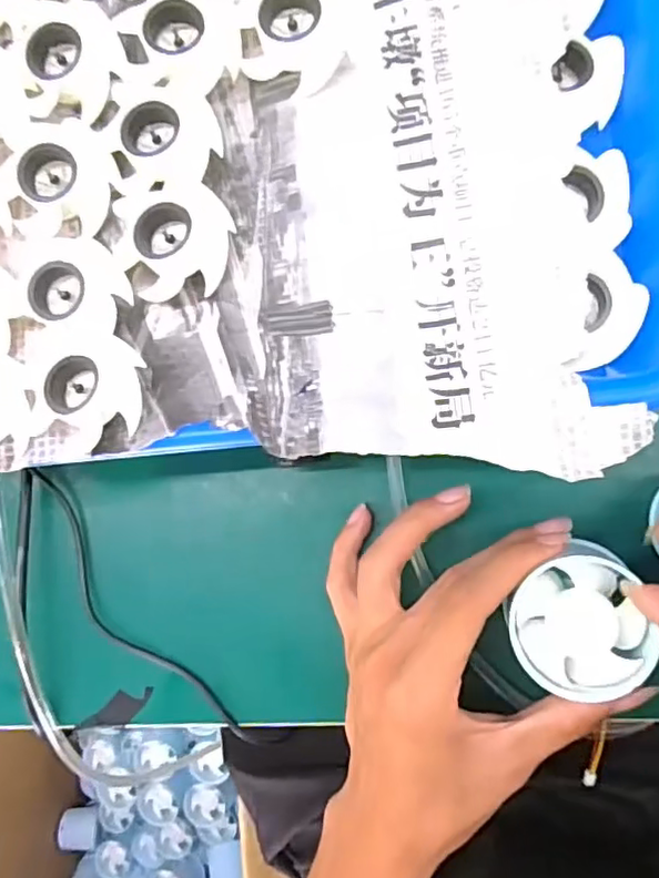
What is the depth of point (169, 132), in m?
0.238
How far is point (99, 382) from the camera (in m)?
0.237
